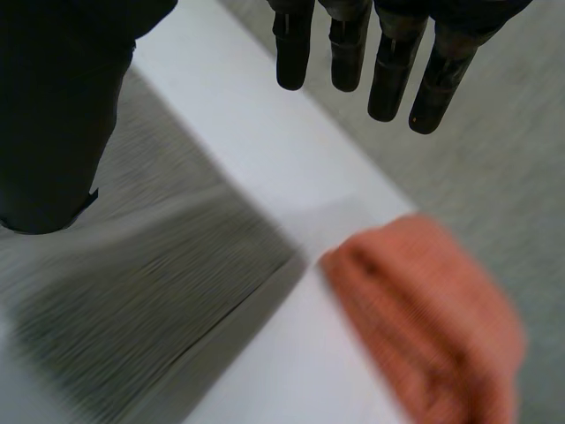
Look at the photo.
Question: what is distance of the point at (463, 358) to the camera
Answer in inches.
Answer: About 9.5in.

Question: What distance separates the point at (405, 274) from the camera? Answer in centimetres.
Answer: About 26.3cm.

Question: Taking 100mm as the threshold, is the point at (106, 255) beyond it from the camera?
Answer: Yes.

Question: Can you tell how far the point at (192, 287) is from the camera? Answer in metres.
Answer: About 0.220m.

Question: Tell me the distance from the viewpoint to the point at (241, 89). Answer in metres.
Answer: About 0.463m.

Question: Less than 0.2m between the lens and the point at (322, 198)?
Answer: No.

